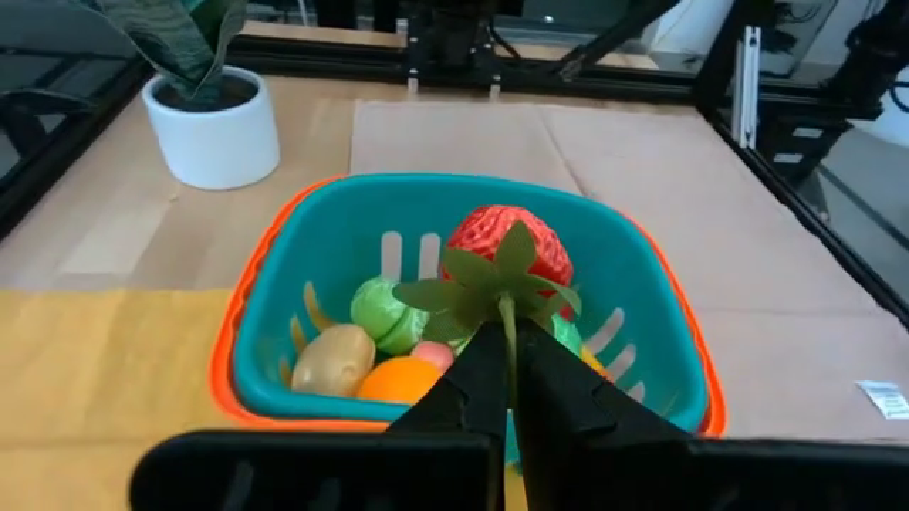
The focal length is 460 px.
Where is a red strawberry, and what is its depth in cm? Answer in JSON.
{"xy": [480, 232], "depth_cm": 12.0}
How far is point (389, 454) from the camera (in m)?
0.035
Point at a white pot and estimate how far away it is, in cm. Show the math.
Location: (219, 144)
Endpoints: (158, 139), (273, 116)
Apparent size = √((273 - 158)² + (139 - 116)²) = 117 px
Actual size ≈ 9.6 cm
Depth = focal length × actual size / apparent size = 460 × 9.6 / 117 = 37.7 cm
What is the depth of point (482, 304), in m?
0.110
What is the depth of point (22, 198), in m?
0.363
